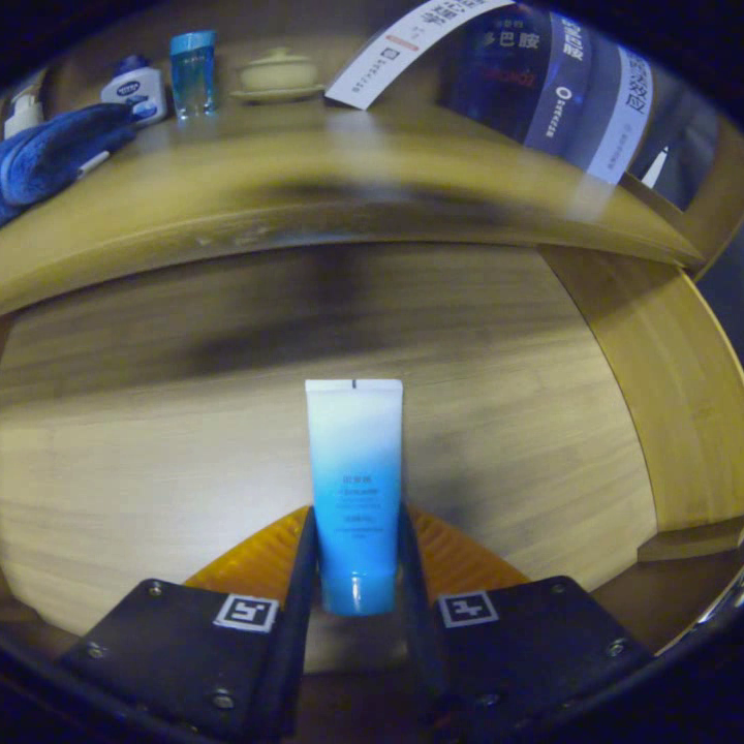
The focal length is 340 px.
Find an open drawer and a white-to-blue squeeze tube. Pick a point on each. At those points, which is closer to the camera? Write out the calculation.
Open drawer: pixel (154, 456), depth ~ 16.0 cm
White-to-blue squeeze tube: pixel (353, 487), depth ~ 12.9 cm
Compare the depths: 12.9 < 16.0
Closer: white-to-blue squeeze tube
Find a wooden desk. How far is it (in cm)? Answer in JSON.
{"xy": [269, 195], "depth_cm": 8.3}
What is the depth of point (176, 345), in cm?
18.8
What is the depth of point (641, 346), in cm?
17.0
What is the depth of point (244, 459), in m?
0.166
